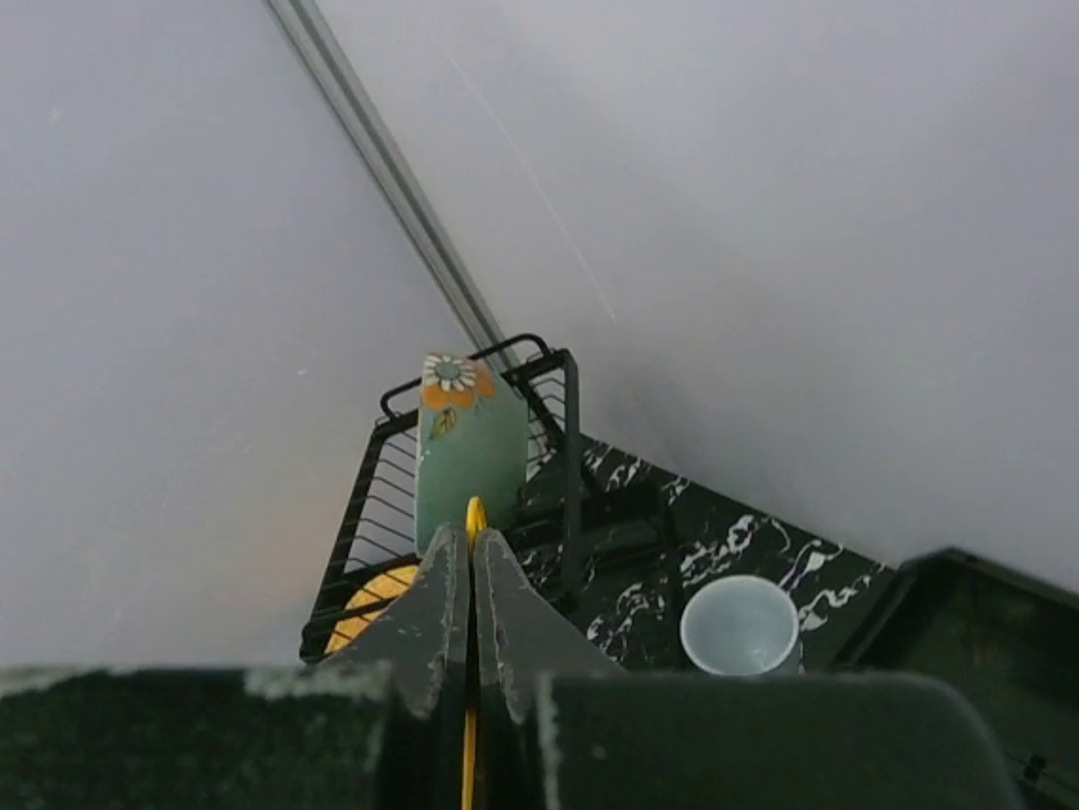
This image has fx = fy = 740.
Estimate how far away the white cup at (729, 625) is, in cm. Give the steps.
Physical span ≈ 8.5 cm
Edges: (680, 628), (797, 623)
Apparent span = sqrt((797 - 680)^2 + (628 - 623)^2) = 117 px
Distance from the camera = focal length * physical span / apparent span = 740 * 8.5 / 117 = 53.8 cm
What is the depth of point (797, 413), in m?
0.562
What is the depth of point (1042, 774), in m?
0.423
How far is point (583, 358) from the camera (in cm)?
76.3
